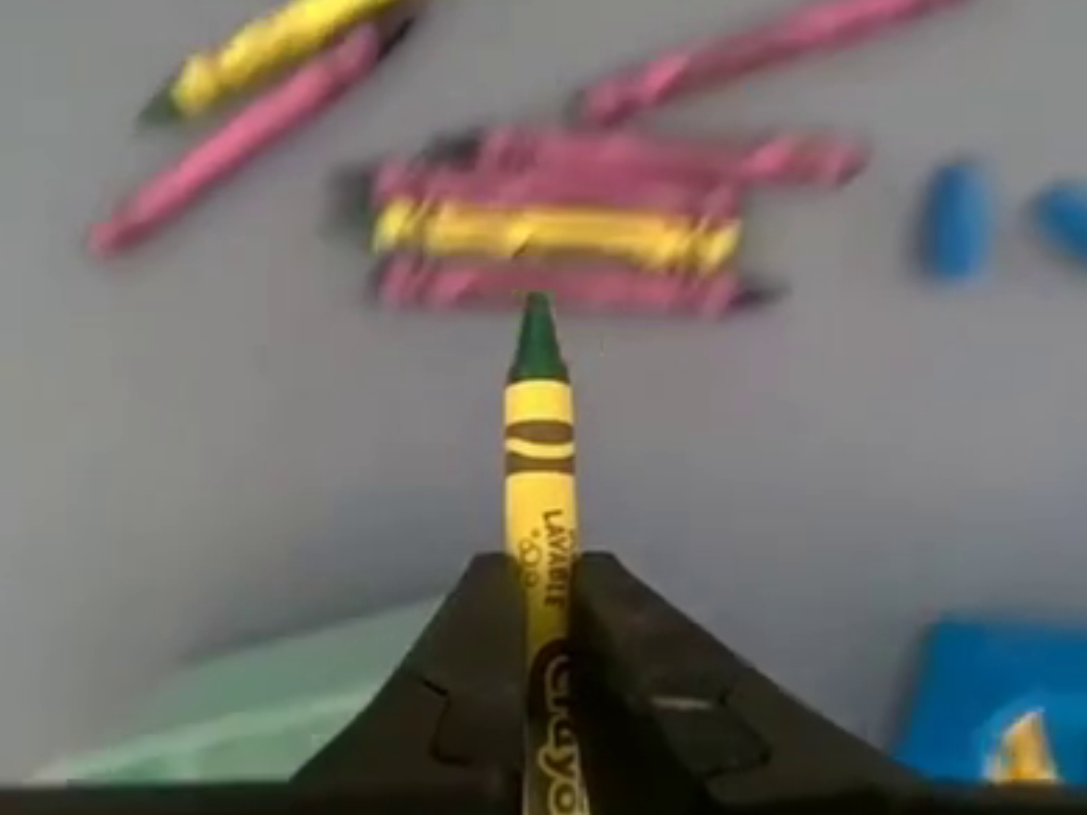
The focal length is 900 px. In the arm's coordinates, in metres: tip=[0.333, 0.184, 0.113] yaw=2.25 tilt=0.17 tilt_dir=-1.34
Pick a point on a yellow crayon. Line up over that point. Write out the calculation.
Yellow crayon: at (537, 485)
Going straight down, the gripper lands at: (588, 399)
Offset right in the picture ≈ -0.003 m
Offset up in the picture ≈ 0.018 m (measured parallel to the ground, though from here the point appears below the landing spot)
Picture right, in the arm's axes = (cos(yaw), sin(yaw)) = (cos(2.25), sin(2.25)) = (-0.628, 0.778)
Picture up, in the arm's axes = (-sin(yaw), cos(yaw)) = (-0.778, -0.628)
Move = offset right × picture right + offset up × picture up = -0.003 × (-0.628, 0.778) + 0.018 × (-0.778, -0.628) = (-0.012, -0.014) m
Target = tip + move = (0.333, 0.184) + (-0.012, -0.014) = (0.321, 0.170) m
Length of the move = √((-0.012)² + (-0.014)²) = 0.018 m
Already lined up (within 0.02 m)? 0.018 < 0.02, so yes
